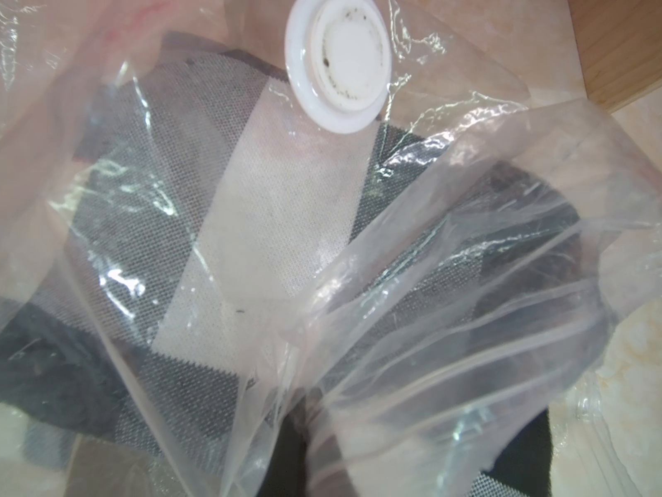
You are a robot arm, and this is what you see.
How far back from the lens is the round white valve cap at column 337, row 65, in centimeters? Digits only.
11.4
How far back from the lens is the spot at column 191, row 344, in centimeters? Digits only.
12.4
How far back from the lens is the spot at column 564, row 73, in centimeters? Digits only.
32.9
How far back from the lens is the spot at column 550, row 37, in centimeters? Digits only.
33.5
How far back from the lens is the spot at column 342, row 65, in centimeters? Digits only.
11.5
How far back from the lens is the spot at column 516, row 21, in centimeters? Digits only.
32.9
